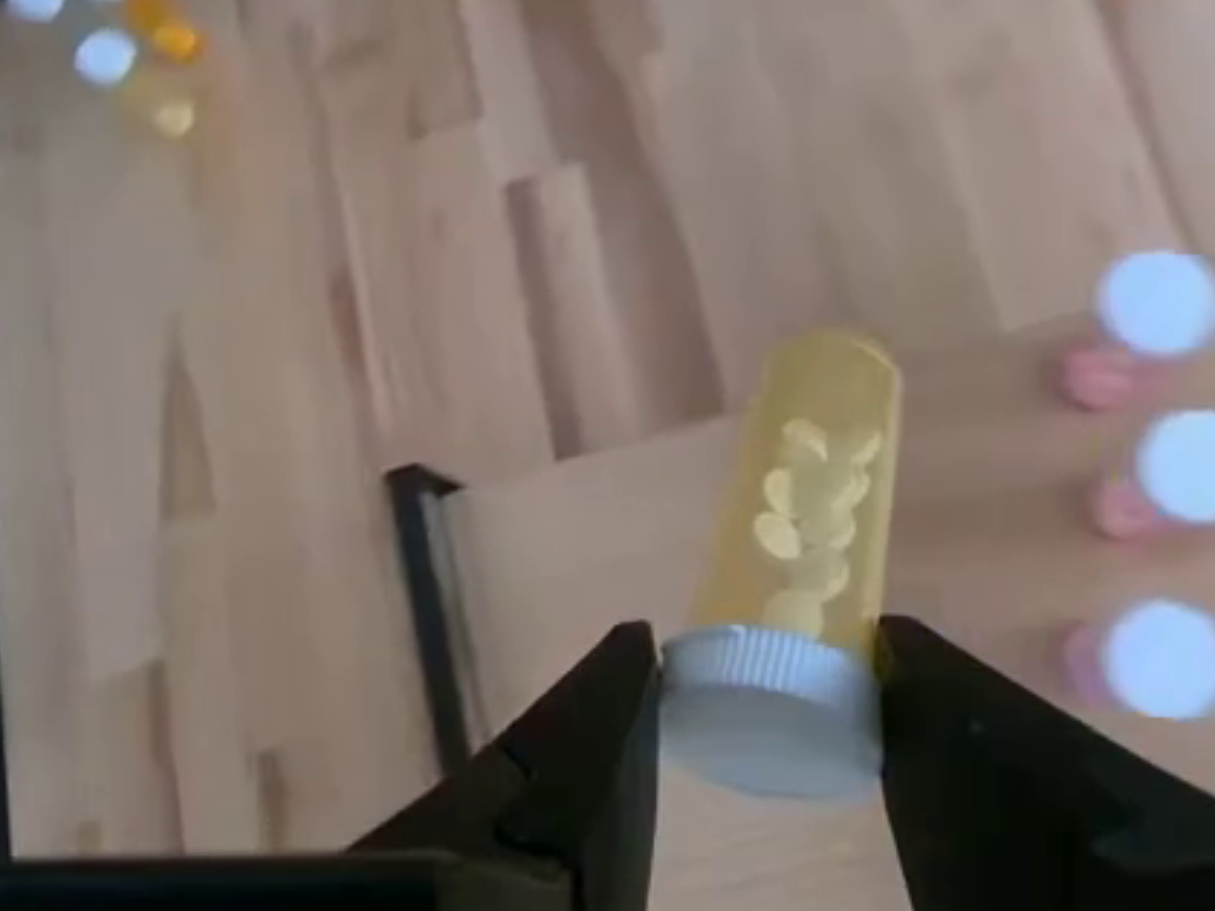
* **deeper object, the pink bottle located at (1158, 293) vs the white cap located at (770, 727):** the pink bottle
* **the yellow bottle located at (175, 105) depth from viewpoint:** 53 cm
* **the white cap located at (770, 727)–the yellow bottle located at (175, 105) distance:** 58 cm
